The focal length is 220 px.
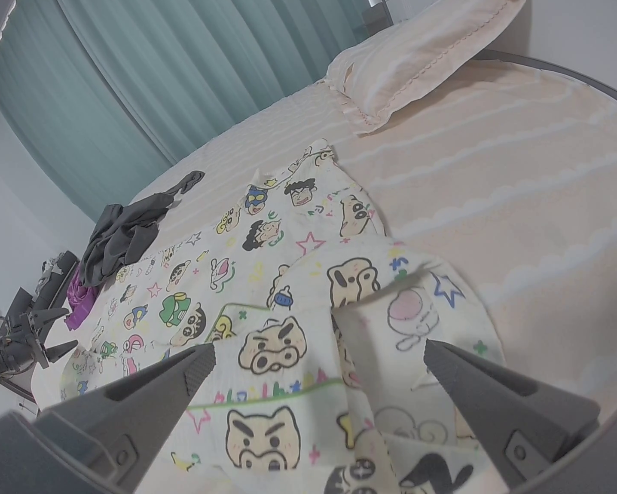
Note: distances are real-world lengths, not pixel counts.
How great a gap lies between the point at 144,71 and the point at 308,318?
6.175ft

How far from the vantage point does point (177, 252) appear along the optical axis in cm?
36.3

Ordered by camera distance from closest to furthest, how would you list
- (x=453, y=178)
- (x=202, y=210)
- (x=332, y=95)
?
(x=453, y=178), (x=202, y=210), (x=332, y=95)

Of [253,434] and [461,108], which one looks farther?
[461,108]

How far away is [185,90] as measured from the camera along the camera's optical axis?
46.28 inches

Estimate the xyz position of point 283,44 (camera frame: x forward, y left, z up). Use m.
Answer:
(1.025, 0.158, 1.199)

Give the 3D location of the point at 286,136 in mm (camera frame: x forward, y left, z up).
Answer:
(492, 52, 262)

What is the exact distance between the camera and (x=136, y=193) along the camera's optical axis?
173.5cm

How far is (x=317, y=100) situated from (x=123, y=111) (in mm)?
1669

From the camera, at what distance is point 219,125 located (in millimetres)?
1378

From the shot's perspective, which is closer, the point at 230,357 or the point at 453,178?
the point at 230,357

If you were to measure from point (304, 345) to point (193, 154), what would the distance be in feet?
4.54

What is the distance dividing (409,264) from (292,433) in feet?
0.39

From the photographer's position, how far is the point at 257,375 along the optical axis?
131 millimetres

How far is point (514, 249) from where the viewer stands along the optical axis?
12.5 cm

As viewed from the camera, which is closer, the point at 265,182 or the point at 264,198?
the point at 264,198

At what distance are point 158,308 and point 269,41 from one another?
1495mm

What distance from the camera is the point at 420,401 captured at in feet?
0.33

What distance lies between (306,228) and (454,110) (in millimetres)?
297

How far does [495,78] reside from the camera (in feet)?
0.88

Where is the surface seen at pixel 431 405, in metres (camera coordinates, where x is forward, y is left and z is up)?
(0.096, -0.065, -0.086)

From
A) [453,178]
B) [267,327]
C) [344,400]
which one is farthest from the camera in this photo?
[453,178]

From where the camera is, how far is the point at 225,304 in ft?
0.72
